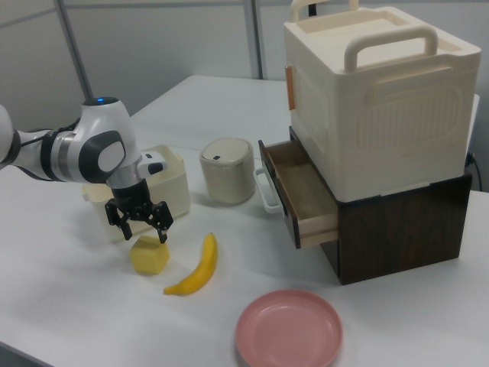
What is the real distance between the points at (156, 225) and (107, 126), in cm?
26.1
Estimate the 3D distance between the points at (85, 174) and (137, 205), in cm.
17.9
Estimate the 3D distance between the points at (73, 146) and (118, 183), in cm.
14.7
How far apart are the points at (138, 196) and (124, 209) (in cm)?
7.1
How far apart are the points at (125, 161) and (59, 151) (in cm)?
13.5
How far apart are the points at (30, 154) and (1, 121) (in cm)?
21.3
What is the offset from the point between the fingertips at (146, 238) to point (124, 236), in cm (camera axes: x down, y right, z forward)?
-0.5, -5.0, 0.1
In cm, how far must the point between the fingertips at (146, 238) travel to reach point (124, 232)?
5.1
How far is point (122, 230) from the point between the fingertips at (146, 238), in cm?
5.7
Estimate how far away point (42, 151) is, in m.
0.84
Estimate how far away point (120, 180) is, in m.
0.94
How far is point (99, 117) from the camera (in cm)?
85.5
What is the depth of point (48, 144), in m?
0.84
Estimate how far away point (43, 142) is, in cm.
84.5
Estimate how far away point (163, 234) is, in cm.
103.6
